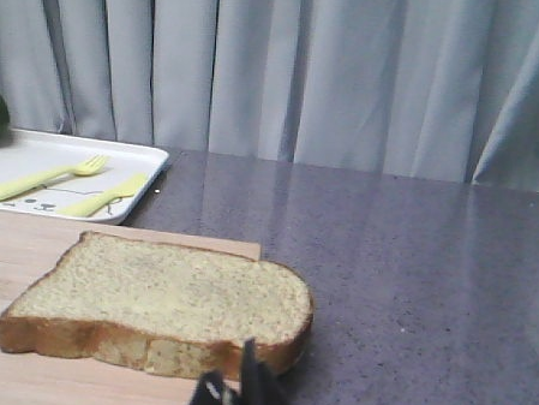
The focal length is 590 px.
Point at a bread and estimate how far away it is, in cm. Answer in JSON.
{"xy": [155, 308], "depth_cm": 29.0}
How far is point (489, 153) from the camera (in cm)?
74.2
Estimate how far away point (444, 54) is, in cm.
69.5
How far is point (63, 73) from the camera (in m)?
0.75
